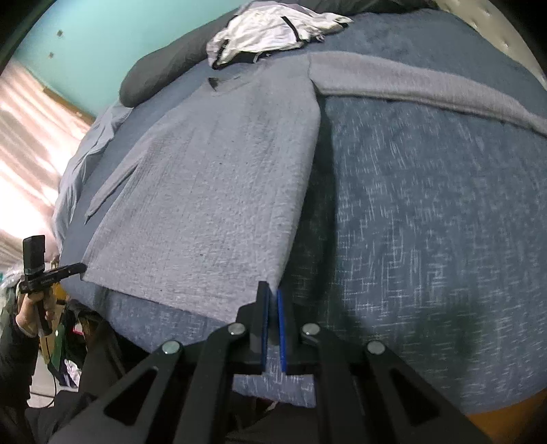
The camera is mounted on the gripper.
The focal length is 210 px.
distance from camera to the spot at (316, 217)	0.21 meters
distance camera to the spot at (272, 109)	0.32 meters
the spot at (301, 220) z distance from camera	0.22 meters
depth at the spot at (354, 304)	0.16 meters
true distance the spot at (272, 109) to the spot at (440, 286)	0.35 meters
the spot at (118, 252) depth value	0.31 meters
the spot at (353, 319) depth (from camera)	0.16 meters
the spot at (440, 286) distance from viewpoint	0.13 meters
